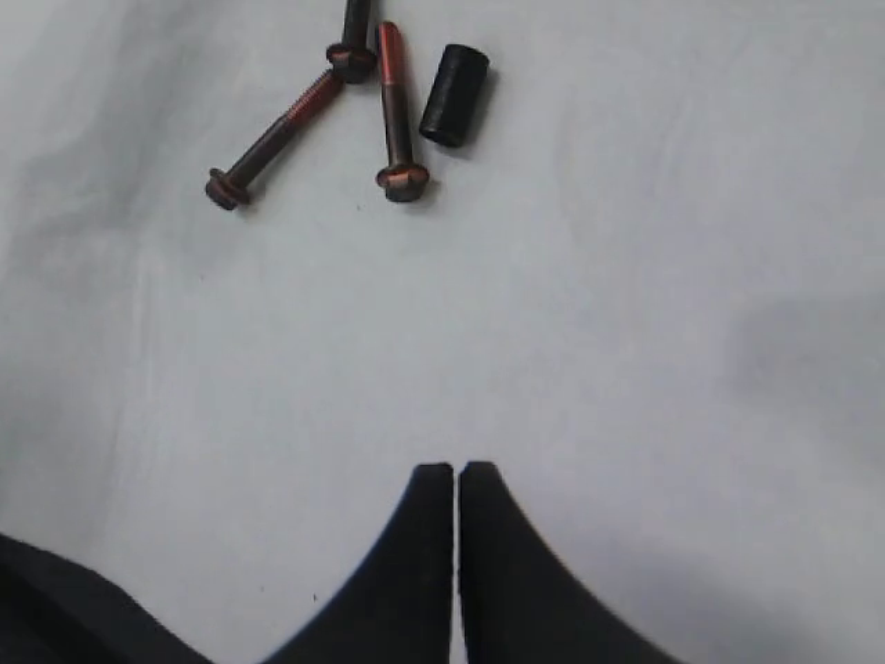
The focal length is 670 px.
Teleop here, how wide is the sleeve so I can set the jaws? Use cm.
1.5
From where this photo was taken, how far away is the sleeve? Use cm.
21.6
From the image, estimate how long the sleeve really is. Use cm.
3.2
